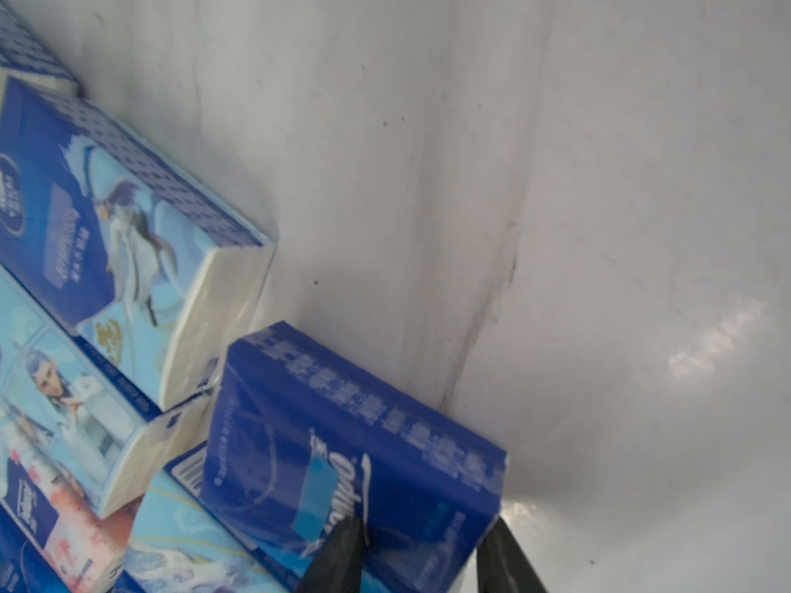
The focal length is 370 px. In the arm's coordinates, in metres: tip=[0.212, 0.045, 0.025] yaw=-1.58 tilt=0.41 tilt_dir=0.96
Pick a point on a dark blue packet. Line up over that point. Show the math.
Dark blue packet: at (351, 453)
Where the gripper would land: (420, 536)
Offset right in the picture ≈ -0.013 m
Offset up in the picture ≈ 0.026 m
Picture right, in the arm's axes = (cos(yaw), sin(yaw)) = (cos(-1.58), sin(-1.58)) = (-0.009, -1.000)
Picture up, in the arm's axes = (-sin(yaw), cos(yaw)) = (1.000, -0.009)
Move = offset right × picture right + offset up × picture up = -0.013 × (-0.009, -1.000) + 0.026 × (1.000, -0.009) = (0.026, 0.013) m
Target = tip + move = (0.212, 0.045) + (0.026, 0.013) = (0.238, 0.058) m
Distance to move = √(0.026² + 0.013²) = 0.029 m
Lined up already (within 0.02 m)? 0.029 ≥ 0.02, so no
